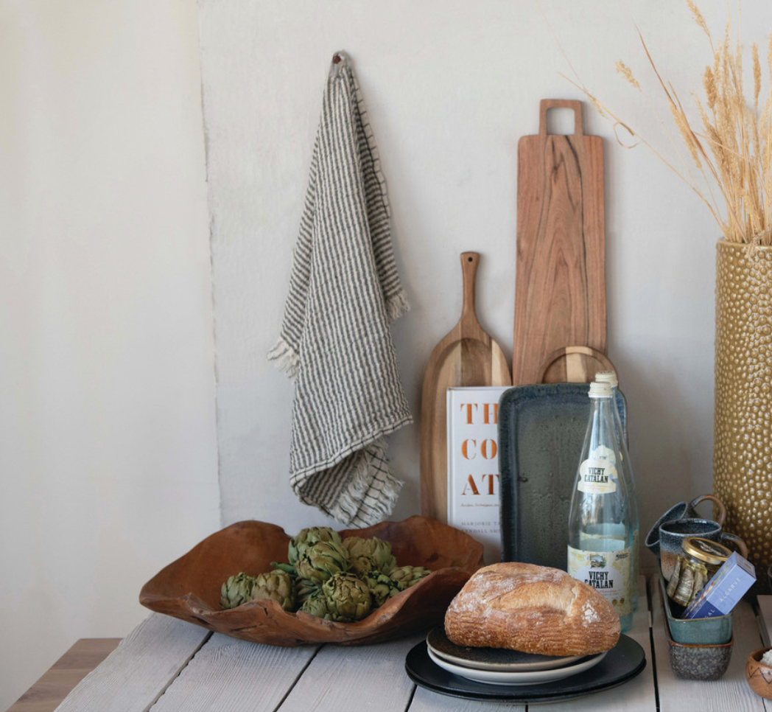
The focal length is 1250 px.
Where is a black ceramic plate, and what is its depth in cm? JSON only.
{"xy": [552, 691], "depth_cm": 139.4}
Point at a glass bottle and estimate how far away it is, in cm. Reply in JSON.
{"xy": [602, 512], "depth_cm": 156.4}
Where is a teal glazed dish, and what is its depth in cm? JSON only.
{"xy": [541, 466], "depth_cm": 171.5}
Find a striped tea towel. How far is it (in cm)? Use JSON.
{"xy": [345, 323], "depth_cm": 171.5}
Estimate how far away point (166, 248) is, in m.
2.02
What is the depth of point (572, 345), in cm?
174.8
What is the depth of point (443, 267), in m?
1.78
